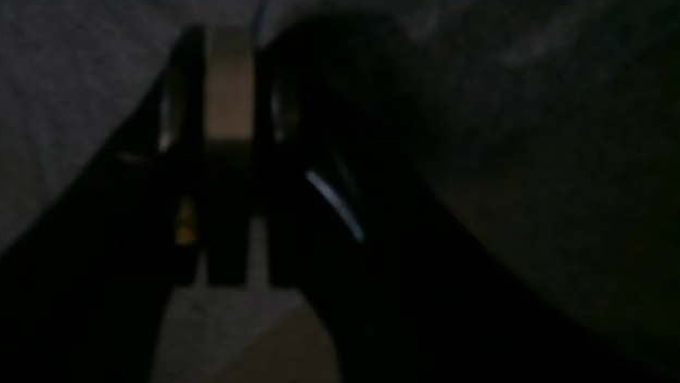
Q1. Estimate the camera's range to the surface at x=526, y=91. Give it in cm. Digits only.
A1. 14.8

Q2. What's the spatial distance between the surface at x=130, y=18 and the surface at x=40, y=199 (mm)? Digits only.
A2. 80

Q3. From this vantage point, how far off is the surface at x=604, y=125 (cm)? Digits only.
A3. 14.8

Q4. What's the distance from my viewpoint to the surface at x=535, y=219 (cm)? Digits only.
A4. 16.4

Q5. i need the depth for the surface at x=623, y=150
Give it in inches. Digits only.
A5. 5.9

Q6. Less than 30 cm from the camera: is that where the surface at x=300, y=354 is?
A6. Yes

